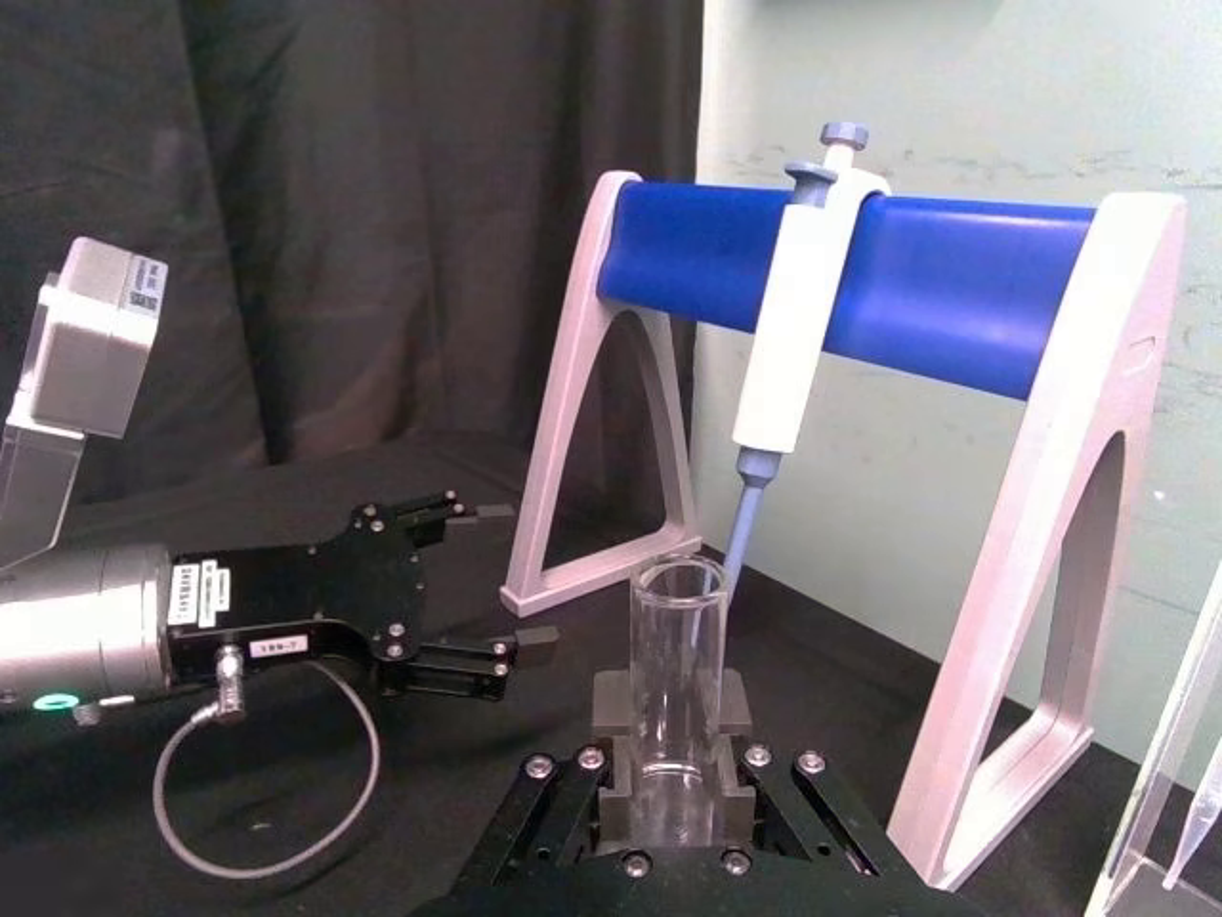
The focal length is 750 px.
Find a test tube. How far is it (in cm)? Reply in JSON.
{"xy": [697, 600], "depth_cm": 13.6}
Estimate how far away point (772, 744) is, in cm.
40.9
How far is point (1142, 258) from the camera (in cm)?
23.7
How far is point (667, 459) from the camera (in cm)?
55.9
